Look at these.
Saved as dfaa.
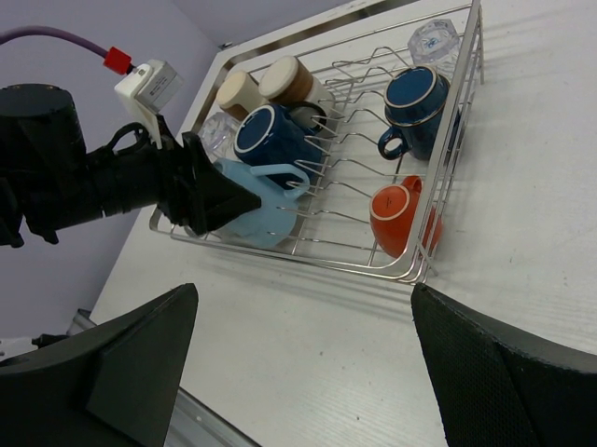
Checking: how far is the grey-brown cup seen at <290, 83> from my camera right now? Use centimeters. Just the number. 45.7
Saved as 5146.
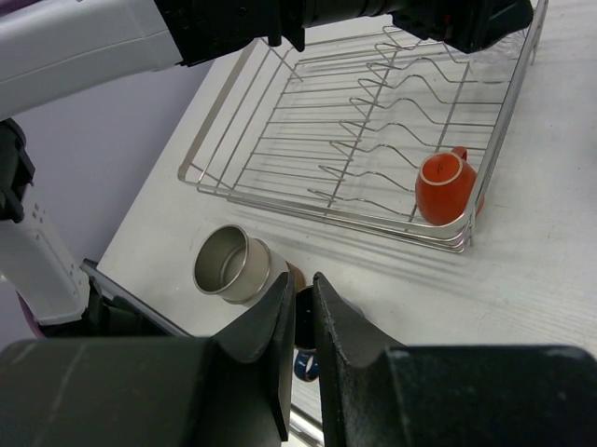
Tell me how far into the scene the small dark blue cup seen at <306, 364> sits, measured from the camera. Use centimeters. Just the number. 32.7
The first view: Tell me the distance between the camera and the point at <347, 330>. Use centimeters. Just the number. 39.3
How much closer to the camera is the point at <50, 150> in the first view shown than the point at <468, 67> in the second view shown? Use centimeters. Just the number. 19.0
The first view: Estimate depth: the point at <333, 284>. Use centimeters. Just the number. 42.8
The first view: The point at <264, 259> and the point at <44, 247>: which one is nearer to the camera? point at <264, 259>
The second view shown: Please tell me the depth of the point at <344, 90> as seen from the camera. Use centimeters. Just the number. 56.5
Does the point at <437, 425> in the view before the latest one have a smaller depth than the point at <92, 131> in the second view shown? yes
